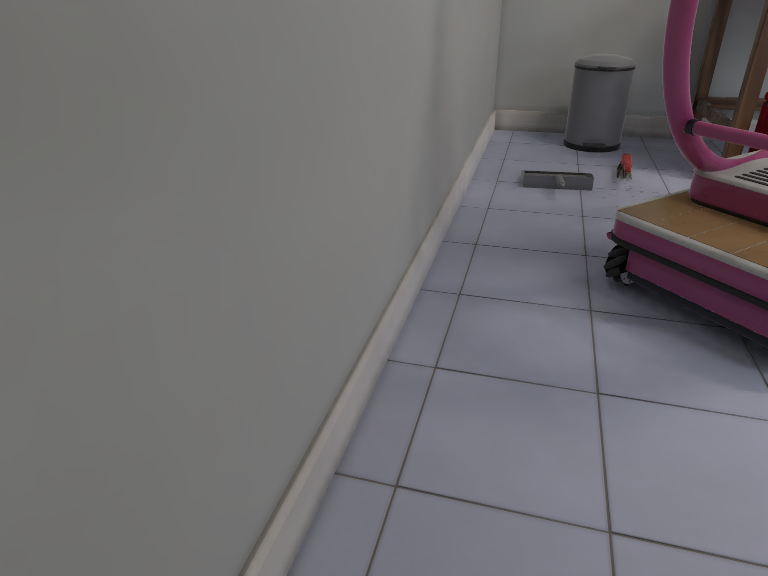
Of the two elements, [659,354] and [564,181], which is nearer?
[659,354]

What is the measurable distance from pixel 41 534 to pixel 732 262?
1159 millimetres

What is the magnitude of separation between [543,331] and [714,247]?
1.226ft

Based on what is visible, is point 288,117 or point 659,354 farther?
point 659,354

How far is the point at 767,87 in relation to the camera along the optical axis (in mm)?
2443

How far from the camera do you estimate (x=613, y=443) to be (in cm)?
89.6

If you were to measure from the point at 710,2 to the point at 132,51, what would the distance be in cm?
275.9

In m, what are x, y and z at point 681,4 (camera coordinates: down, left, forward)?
(-0.522, -0.548, 1.010)

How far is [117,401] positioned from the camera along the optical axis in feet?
1.25

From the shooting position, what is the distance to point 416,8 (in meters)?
1.05

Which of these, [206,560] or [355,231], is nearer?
[206,560]

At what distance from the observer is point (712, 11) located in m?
2.37

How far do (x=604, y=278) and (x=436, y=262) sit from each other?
431 mm

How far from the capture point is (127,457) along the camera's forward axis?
0.40 m

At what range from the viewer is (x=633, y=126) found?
2.65 m

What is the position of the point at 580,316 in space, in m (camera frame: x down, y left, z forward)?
(0.064, -0.444, 1.239)

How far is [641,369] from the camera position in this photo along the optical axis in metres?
1.07

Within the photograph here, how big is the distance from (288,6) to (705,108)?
93.35 inches

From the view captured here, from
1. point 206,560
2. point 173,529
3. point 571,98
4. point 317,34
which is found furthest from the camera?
point 571,98

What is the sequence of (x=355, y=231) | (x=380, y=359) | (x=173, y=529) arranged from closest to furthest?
(x=173, y=529), (x=355, y=231), (x=380, y=359)

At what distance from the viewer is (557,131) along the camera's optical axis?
2757 mm

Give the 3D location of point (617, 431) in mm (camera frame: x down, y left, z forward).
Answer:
(241, -391, 920)

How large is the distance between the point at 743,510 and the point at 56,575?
2.784 feet
